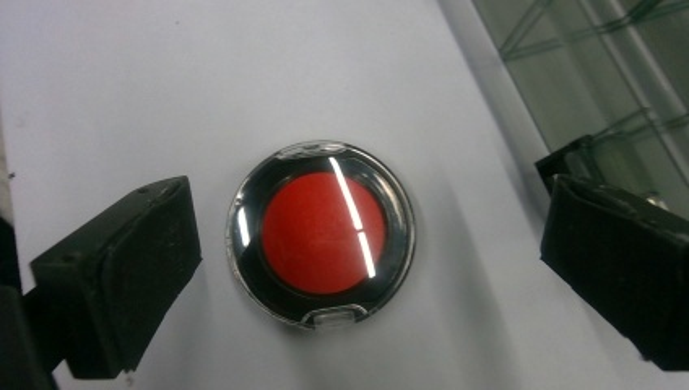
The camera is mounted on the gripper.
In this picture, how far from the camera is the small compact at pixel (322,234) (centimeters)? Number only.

11.4

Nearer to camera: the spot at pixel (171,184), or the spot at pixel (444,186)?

spot at pixel (171,184)

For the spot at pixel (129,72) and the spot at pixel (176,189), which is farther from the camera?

spot at pixel (129,72)

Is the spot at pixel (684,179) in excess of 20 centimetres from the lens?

No

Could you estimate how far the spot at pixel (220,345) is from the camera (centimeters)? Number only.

11.0

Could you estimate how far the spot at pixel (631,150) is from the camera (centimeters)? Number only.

9.7

